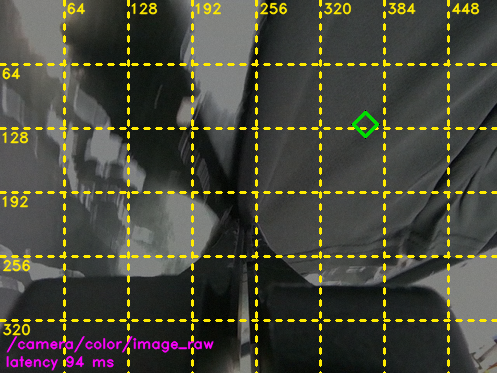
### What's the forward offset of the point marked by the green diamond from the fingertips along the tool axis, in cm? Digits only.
3

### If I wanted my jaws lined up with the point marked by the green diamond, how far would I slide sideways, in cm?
right: 6

